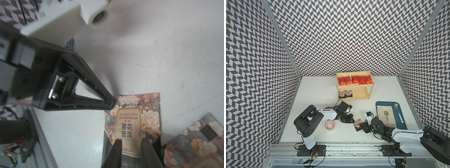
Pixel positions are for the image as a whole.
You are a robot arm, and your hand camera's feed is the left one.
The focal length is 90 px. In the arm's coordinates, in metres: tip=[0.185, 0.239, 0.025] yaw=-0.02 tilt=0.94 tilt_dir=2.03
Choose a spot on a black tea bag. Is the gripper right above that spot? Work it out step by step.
Black tea bag: at (131, 123)
Where the gripper would land: (133, 139)
Gap right in the picture ~ -0.002 m
Gap up in the picture ~ 0.015 m
Picture right, in the arm's axes = (cos(yaw), sin(yaw)) = (cos(-0.02), sin(-0.02)) = (1.000, -0.020)
Picture up, in the arm's axes = (-sin(yaw), cos(yaw)) = (0.020, 1.000)
Move = gap right * picture right + gap up * picture up = -0.002 * (1.000, -0.020) + 0.015 * (0.020, 1.000) = (-0.002, 0.015) m
Target = tip + move = (0.185, 0.239) + (-0.002, 0.015) = (0.183, 0.254) m
Distance to move = sqrt((-0.002)**2 + 0.015**2) = 0.015 m
Lined up (within 0.02 m)? 0.015 < 0.02, so yes
